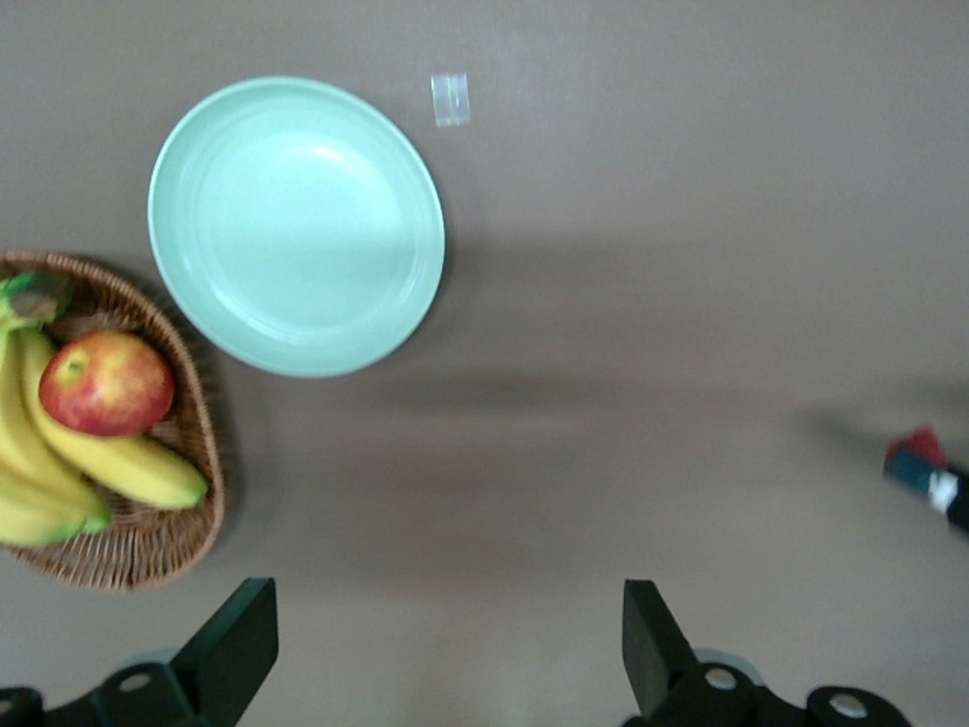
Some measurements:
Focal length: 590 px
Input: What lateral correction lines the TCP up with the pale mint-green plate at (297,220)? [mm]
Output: 125 millimetres to the left to line up with the pale mint-green plate at (297,220).
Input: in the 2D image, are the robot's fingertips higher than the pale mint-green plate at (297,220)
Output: No.
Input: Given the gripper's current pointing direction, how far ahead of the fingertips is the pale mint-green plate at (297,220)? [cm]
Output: 26.0 centimetres forward.
